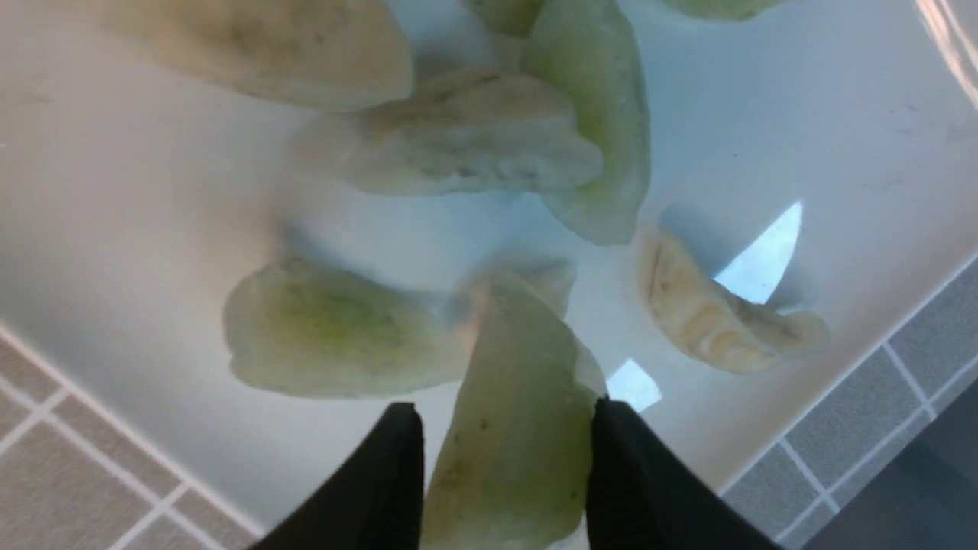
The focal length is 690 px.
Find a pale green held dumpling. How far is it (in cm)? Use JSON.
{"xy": [510, 450], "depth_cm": 12.2}
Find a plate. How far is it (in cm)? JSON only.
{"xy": [114, 198], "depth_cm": 15.4}
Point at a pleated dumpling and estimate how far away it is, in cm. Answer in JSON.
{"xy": [717, 321], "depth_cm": 17.4}
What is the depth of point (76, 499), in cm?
17.6
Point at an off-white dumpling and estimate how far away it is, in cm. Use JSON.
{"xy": [458, 146], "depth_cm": 15.0}
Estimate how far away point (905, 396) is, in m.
0.231
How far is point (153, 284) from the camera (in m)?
0.161
